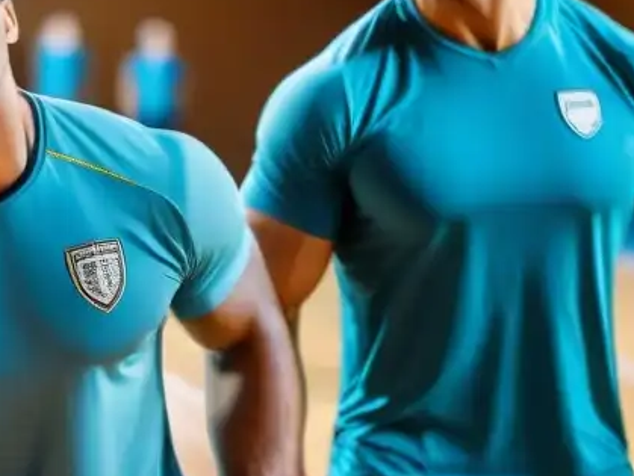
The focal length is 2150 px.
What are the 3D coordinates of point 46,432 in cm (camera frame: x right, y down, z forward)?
(-38, 28, 305)

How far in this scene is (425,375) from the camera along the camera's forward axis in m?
3.93

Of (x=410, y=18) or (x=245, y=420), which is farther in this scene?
(x=410, y=18)

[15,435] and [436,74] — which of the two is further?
[436,74]

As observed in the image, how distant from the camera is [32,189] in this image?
3086 millimetres

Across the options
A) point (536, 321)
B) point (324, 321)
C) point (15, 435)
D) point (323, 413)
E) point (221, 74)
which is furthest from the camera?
point (221, 74)

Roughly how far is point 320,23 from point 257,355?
27370 millimetres

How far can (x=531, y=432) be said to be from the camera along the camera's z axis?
12.9 feet

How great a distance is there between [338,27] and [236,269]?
2760 cm

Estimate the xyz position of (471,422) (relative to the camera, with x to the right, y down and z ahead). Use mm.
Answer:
(280, 335, 3924)

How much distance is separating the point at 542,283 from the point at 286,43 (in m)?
26.6

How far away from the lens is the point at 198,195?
3.20 metres

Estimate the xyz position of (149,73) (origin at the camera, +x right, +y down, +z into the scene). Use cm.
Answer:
(-179, -176, 2278)

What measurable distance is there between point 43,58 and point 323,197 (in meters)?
20.1

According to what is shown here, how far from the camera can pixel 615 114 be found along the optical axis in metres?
3.96

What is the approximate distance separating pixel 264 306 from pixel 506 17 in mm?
976

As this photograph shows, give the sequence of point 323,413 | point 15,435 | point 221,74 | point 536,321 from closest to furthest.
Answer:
point 15,435 < point 536,321 < point 323,413 < point 221,74

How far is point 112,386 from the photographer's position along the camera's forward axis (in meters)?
3.09

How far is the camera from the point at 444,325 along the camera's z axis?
3.89 m

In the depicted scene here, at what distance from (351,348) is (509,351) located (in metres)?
0.33

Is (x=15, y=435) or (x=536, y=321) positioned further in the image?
(x=536, y=321)

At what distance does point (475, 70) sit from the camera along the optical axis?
396 cm

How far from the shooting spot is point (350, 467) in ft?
13.1
